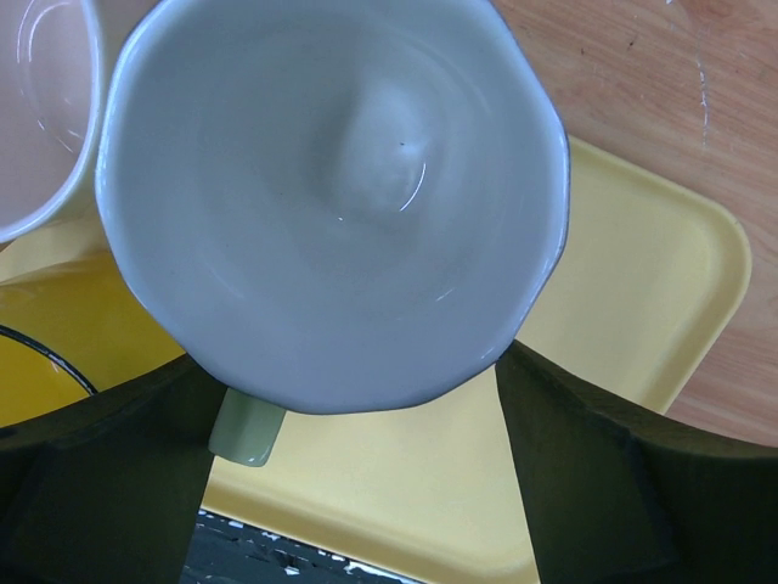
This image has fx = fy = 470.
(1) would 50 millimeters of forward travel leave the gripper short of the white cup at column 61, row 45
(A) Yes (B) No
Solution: A
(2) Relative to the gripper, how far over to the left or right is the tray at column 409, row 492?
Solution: Right by 18 millimeters.
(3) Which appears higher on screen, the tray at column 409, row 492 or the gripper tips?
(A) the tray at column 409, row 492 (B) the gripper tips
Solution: B
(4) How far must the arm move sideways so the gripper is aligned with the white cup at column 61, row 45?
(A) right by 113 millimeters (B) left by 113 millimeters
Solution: B
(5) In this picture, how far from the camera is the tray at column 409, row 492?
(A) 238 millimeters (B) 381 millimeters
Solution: A
